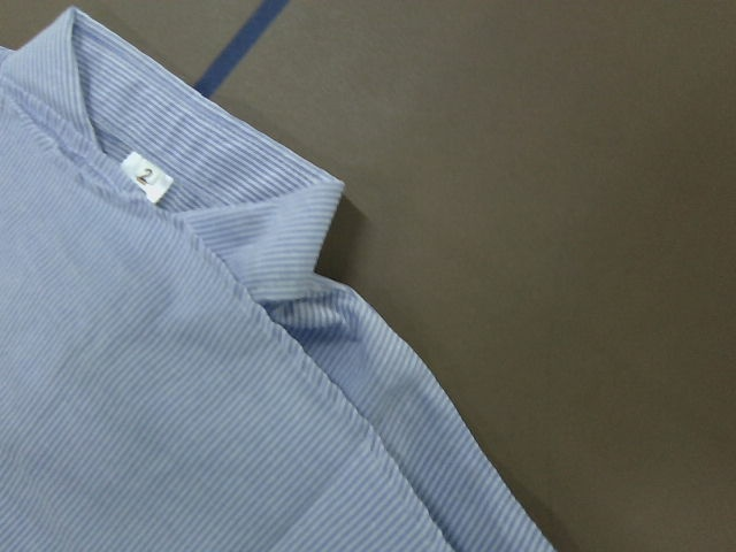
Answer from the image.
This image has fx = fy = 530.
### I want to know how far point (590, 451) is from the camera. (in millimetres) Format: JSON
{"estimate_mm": 185}

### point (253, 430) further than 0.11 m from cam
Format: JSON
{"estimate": true}

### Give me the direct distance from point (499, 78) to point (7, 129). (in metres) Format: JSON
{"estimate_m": 0.220}

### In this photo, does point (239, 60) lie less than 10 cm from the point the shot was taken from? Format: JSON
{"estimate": false}

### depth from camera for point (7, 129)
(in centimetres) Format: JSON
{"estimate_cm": 24.3}

